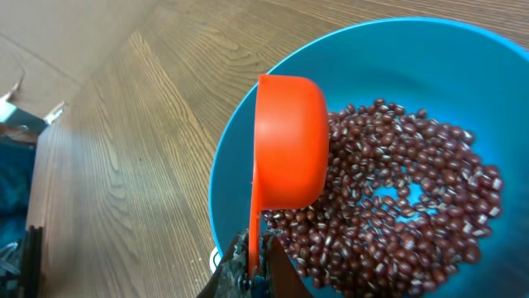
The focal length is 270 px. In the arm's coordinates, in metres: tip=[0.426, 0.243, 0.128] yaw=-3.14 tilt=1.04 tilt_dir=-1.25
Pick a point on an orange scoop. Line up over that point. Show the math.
Orange scoop: pixel (291, 137)
Going straight down, the gripper lands at: (328, 270)
Gap right in the picture ≈ 0.016 m (as if seen from straight overhead; perspective puts the point's pixel left of the landing spot)
Gap up in the picture ≈ 0.036 m
Picture right, in the arm's axes = (cos(yaw), sin(yaw)) = (cos(-3.14), sin(-3.14)) = (-1.000, -0.002)
Picture up, in the arm's axes = (-sin(yaw), cos(yaw)) = (0.002, -1.000)
Move = gap right × picture right + gap up × picture up = 0.016 × (-1.000, -0.002) + 0.036 × (0.002, -1.000) = (-0.016, -0.036) m
New position = tip + move = (0.426, 0.243) + (-0.016, -0.036) = (0.410, 0.207) m
Length of the move = √((-0.016)² + (-0.036)²) = 0.039 m
Lined up before the move (within 0.02 m)? 0.039 ≥ 0.02, so no
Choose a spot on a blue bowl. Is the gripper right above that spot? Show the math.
Blue bowl: pixel (436, 64)
Going straight down, the gripper lands at: (328, 270)
Gap right in the picture ≈ 0.082 m
Gap up in the picture ≈ 0.100 m
Picture right, in the arm's axes = (cos(yaw), sin(yaw)) = (cos(-3.14), sin(-3.14)) = (-1.000, -0.002)
Picture up, in the arm's axes = (-sin(yaw), cos(yaw)) = (0.002, -1.000)
Move = gap right × picture right + gap up × picture up = 0.082 × (-1.000, -0.002) + 0.100 × (0.002, -1.000) = (-0.082, -0.100) m
New position = tip + move = (0.426, 0.243) + (-0.082, -0.100) = (0.344, 0.143) m
Length of the move = √((-0.082)² + (-0.100)²) = 0.129 m
Lined up (within 0.02 m)? 0.129 ≥ 0.02, so no
